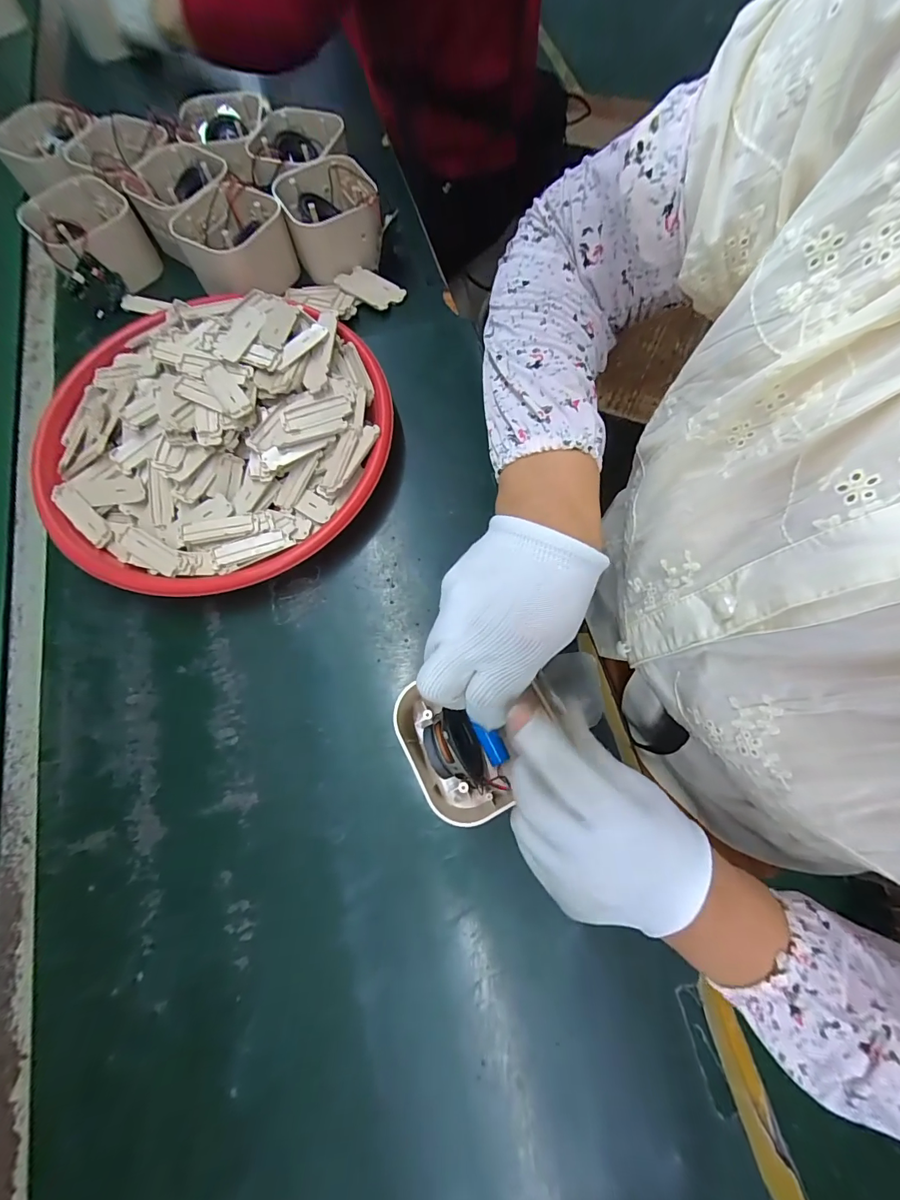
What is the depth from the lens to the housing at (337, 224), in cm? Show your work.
Edge pixels: (329, 155), (372, 271)
True size across the view ≈ 12.5 cm
Size in the image = √((372 − 329)² + (271 − 155)²) = 124 px
Focal length ≈ 440 px
Distance = focal length × true size / size in the image = 440 × 12.5 / 124 = 44.4 cm
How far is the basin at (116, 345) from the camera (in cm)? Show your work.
Edge pixels: (31, 456), (389, 456)
True size across the view ≈ 30.3 cm
Size in the image = 389 − 31 = 358 px
Distance = focal length × true size / size in the image = 440 × 30.3 / 358 = 37.2 cm
